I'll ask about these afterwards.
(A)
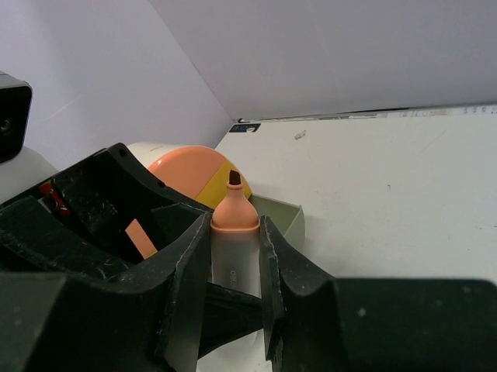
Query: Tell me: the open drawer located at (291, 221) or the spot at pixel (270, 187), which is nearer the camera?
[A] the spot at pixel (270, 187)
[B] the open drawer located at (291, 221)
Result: [B] the open drawer located at (291, 221)
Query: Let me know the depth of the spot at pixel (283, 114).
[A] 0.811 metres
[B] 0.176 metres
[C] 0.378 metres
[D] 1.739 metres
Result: [A] 0.811 metres
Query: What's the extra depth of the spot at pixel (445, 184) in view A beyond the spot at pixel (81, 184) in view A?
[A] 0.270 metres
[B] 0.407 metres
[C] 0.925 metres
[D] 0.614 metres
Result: [A] 0.270 metres
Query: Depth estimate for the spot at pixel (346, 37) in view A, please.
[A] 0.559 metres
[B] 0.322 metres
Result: [A] 0.559 metres
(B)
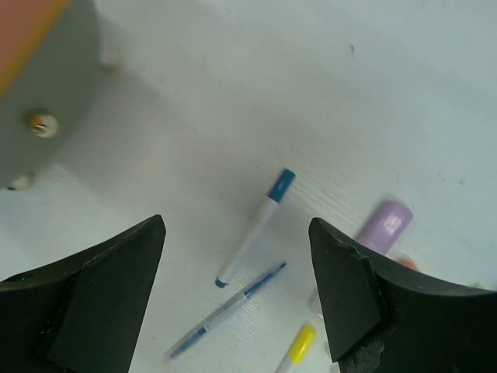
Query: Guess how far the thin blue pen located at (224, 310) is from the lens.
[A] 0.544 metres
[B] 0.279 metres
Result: [B] 0.279 metres
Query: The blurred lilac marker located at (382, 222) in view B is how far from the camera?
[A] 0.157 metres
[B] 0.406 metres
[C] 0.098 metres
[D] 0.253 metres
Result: [D] 0.253 metres
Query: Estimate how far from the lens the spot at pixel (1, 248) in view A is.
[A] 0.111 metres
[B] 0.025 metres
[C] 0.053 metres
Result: [A] 0.111 metres
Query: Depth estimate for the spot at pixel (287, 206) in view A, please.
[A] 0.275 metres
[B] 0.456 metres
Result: [B] 0.456 metres
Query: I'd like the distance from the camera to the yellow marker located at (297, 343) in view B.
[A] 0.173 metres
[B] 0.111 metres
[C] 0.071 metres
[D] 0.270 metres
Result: [D] 0.270 metres
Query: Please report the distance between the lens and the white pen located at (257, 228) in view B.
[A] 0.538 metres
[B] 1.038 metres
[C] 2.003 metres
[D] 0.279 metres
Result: [D] 0.279 metres
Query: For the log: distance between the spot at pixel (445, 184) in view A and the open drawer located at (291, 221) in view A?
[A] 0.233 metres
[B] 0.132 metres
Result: [A] 0.233 metres
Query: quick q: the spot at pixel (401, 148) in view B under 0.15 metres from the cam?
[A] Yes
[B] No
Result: [B] No
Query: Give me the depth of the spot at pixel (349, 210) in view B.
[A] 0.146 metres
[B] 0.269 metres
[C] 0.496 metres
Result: [B] 0.269 metres
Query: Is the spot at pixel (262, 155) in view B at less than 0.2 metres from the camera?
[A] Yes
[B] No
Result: [B] No
